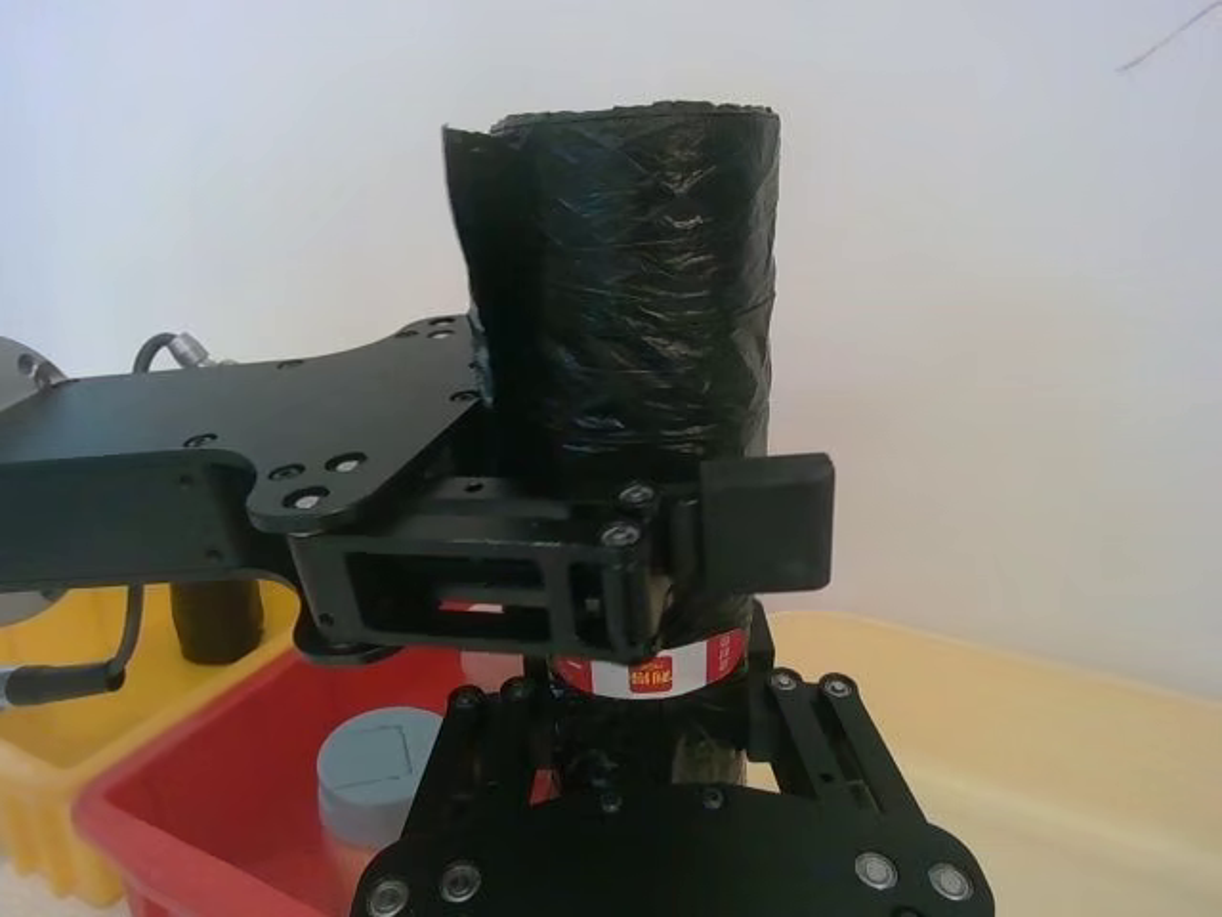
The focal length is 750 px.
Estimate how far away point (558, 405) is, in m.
0.112
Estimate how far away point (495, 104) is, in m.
0.402
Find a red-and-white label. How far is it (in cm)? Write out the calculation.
Pixel: (680, 669)
Endpoints: (570, 685), (742, 657)
Span in pixels = √((742 - 570)² + (685 - 657)²) = 174 px
Real span ≈ 3.2 cm
Distance from the camera = focal length · real span / span in pixels = 750 · 3.2 / 174 = 13.8 cm
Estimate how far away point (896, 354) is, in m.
0.355
